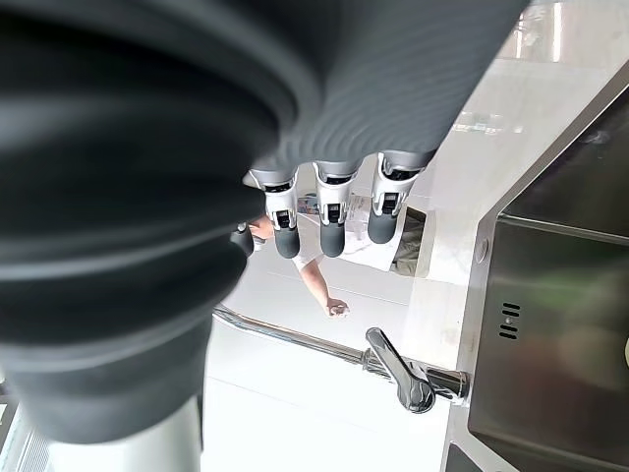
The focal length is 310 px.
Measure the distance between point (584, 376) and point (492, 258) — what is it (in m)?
0.159

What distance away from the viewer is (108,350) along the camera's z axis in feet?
0.170

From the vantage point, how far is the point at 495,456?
27.5cm

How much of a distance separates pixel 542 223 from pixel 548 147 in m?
0.105

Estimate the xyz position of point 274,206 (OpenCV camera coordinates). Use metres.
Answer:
(-0.012, -0.022, 0.151)

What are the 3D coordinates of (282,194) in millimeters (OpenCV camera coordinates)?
(-8, -26, 142)

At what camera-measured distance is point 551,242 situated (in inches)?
15.14

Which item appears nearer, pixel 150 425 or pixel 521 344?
pixel 150 425

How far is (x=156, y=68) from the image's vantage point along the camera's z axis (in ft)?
0.155

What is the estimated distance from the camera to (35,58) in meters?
0.039

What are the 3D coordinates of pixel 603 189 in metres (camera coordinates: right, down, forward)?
(0.327, -0.067, 0.333)

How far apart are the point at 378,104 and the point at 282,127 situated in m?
0.025

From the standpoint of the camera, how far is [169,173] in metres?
0.054

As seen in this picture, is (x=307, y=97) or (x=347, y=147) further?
(x=347, y=147)

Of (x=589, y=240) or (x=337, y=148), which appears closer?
(x=337, y=148)

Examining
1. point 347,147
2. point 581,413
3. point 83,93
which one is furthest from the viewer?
point 581,413

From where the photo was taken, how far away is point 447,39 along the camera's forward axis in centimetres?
6.2

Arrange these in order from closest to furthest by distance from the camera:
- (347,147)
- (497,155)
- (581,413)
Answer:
1. (347,147)
2. (581,413)
3. (497,155)

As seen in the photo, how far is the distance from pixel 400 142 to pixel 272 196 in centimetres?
6.5

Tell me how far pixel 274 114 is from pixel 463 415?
1.398 ft

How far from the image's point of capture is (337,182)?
143 mm

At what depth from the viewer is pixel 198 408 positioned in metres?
0.071
